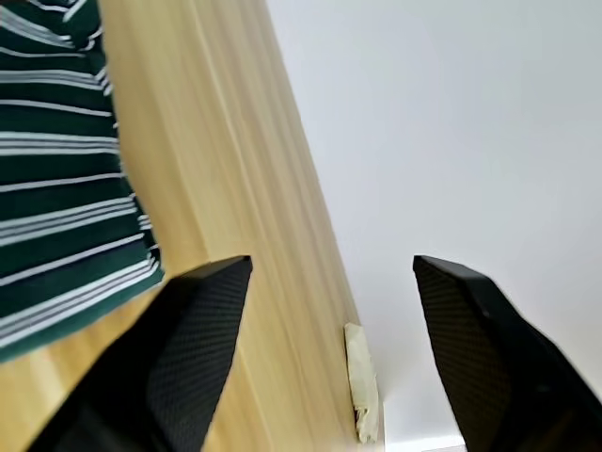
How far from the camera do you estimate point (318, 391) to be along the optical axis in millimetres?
401

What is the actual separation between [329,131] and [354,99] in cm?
7.7

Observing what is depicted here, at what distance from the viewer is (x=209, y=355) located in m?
0.071

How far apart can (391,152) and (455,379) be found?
58.9 centimetres

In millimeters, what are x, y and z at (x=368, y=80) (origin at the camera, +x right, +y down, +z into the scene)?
(122, -322, 573)

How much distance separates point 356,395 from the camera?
0.537m

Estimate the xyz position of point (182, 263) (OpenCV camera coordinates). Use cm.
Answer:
(-9.4, 1.6, 21.8)

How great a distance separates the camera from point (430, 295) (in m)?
0.086

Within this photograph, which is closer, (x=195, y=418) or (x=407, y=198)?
(x=195, y=418)

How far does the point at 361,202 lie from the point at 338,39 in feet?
1.071

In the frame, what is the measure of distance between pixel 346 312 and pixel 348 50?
538 millimetres

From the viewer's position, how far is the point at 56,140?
14.5 centimetres

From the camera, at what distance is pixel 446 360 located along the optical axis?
0.254 ft

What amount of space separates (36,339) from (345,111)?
60.1 centimetres

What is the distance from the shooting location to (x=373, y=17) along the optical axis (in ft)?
1.775

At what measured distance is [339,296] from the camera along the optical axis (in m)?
0.607

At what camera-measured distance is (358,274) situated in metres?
0.679

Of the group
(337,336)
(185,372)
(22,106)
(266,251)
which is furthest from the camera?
(337,336)

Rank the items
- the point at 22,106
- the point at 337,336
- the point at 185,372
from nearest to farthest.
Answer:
1. the point at 185,372
2. the point at 22,106
3. the point at 337,336

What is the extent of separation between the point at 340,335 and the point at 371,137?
412 millimetres

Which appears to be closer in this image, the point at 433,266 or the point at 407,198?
the point at 433,266

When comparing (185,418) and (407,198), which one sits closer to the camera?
(185,418)

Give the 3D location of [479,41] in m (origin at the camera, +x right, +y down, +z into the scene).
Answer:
(0.319, -0.370, 0.527)
